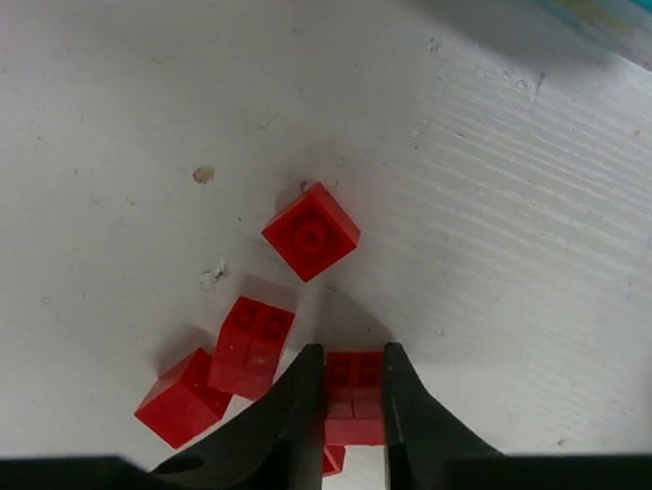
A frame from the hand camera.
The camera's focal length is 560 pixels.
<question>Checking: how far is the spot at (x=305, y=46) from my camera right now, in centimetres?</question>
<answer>Measured from the camera, the spot at (x=305, y=46) is 12.1 centimetres away.</answer>
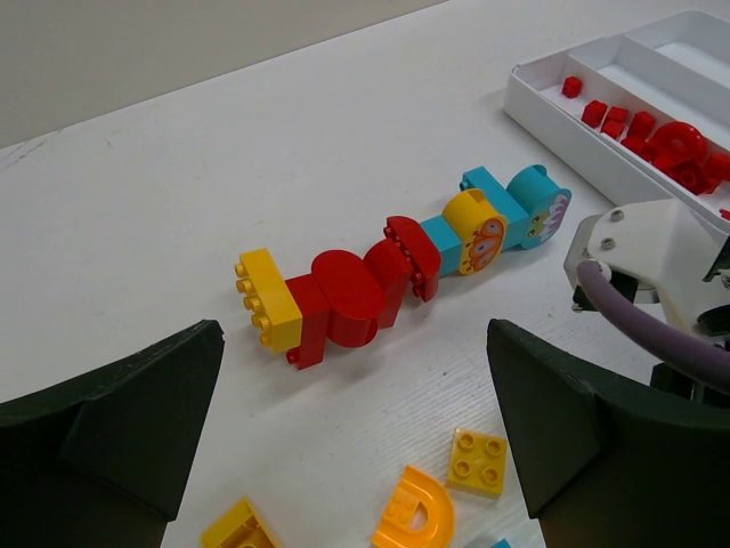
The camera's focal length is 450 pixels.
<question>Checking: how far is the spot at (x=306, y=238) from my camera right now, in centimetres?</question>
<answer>Measured from the camera, the spot at (x=306, y=238) is 39.3 centimetres away.</answer>
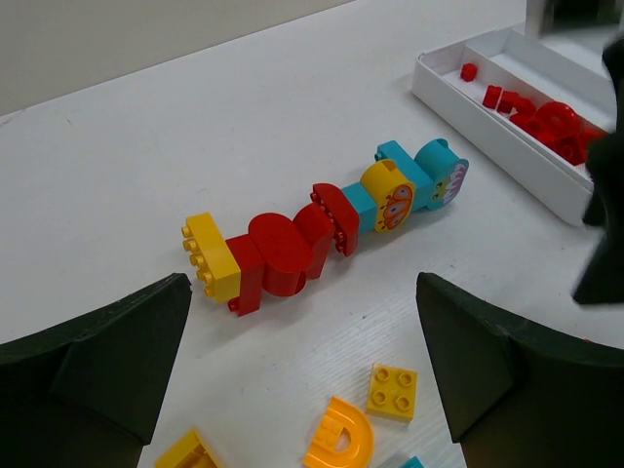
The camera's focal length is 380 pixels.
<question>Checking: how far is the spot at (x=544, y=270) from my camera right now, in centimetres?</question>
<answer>Measured from the camera, the spot at (x=544, y=270) is 32.9 centimetres away.</answer>
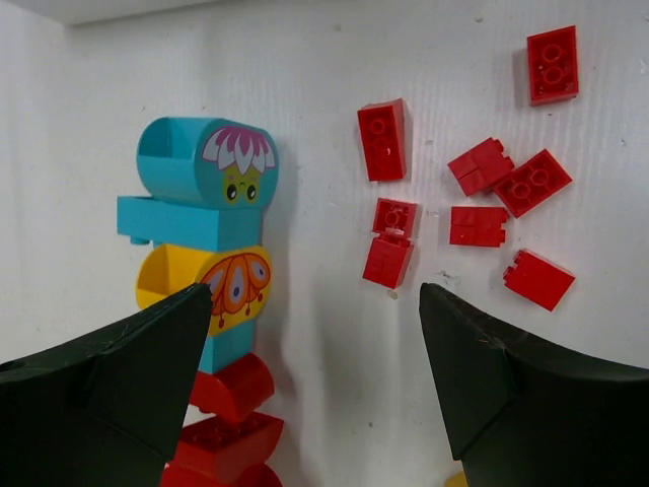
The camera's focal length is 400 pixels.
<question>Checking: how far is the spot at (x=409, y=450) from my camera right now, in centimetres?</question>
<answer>Measured from the camera, the spot at (x=409, y=450) is 19.7 centimetres away.</answer>
